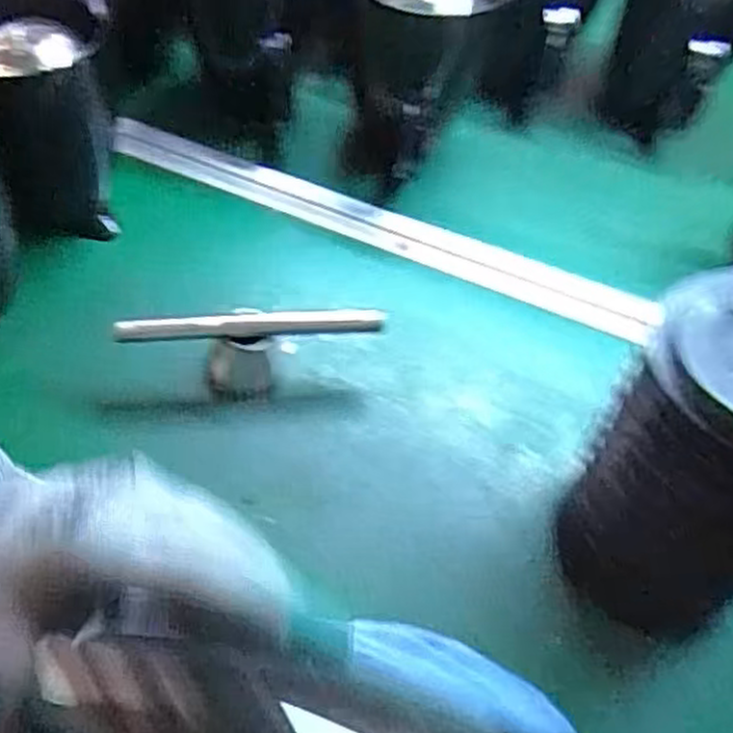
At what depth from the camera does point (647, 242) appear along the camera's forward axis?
0.760 meters

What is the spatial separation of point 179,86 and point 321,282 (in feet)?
0.937

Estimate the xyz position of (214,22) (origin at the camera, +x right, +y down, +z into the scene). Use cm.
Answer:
(-14.5, -32.3, 68.1)

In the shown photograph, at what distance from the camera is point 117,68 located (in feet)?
2.483

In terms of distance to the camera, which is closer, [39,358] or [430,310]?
[39,358]

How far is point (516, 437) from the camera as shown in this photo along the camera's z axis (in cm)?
61.0

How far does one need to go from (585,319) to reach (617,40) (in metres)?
0.281

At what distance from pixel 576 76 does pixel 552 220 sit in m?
0.142

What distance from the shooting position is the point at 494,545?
0.571m

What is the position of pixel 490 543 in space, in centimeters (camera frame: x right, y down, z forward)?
(8.2, 12.5, 57.1)

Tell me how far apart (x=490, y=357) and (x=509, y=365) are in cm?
1.5

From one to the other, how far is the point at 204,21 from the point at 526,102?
32.3 cm

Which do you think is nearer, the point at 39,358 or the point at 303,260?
the point at 39,358

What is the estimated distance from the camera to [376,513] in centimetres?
57.0

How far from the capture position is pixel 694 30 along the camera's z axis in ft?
2.389

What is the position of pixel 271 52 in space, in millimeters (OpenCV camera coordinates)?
(-93, -295, 690)

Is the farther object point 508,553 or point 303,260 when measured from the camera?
point 303,260

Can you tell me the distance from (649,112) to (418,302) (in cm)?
31.7

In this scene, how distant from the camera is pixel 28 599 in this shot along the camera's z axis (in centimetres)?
24.8

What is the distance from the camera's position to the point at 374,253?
0.682 meters

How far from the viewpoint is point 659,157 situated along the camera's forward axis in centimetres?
77.8
